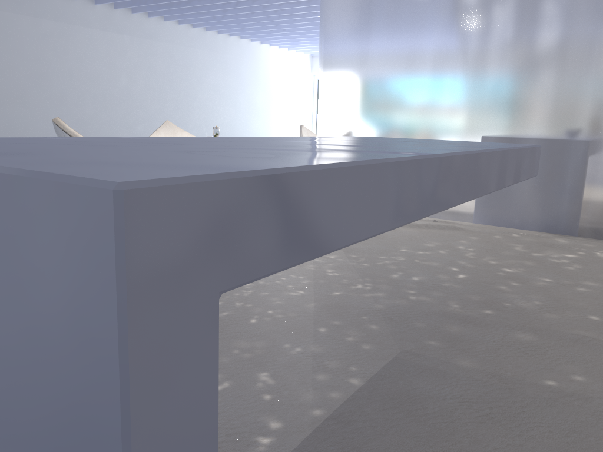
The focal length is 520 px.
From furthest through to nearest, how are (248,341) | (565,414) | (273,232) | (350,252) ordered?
(350,252), (248,341), (565,414), (273,232)

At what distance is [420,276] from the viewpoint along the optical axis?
1.32 m

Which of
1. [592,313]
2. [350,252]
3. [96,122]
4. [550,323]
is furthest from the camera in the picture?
[96,122]

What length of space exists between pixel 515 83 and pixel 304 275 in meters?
1.38

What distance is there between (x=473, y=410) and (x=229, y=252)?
21.8 inches

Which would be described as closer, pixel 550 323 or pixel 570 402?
pixel 570 402

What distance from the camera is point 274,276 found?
1241mm

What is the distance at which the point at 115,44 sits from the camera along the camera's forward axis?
332 inches

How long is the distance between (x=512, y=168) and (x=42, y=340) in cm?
80

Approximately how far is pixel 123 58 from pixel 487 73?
7.73 meters

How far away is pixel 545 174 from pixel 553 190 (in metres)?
0.07

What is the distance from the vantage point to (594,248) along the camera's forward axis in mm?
1727

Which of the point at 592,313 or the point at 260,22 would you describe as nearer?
the point at 592,313

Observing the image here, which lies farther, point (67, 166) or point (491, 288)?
point (491, 288)

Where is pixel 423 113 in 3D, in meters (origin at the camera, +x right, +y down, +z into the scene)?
(0.54, -0.50, 2.33)

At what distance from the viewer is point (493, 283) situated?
4.22ft

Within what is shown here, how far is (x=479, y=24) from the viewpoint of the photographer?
214 centimetres

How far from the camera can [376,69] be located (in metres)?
2.43

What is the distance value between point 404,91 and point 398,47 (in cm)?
20

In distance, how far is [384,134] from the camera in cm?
242

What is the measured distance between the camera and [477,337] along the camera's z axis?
3.14 feet

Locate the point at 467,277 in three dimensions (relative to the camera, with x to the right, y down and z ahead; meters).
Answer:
(0.42, 0.13, 1.33)

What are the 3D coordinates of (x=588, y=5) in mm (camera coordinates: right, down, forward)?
(1064, -819, 1935)
